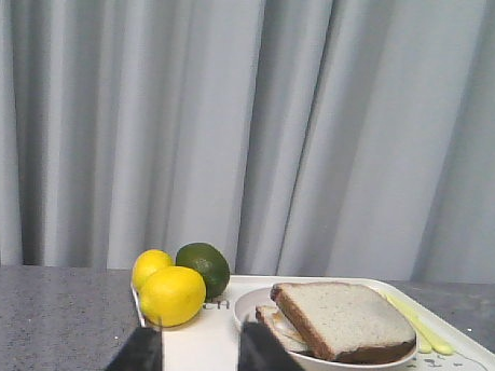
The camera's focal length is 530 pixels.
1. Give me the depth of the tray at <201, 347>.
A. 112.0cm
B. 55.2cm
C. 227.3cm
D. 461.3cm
B
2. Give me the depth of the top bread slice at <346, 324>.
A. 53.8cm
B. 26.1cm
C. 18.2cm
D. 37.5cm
A
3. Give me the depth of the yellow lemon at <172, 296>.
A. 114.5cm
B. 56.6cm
B
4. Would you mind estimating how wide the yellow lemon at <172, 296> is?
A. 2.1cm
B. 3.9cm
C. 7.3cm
C
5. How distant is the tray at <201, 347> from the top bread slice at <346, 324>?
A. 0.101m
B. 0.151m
B
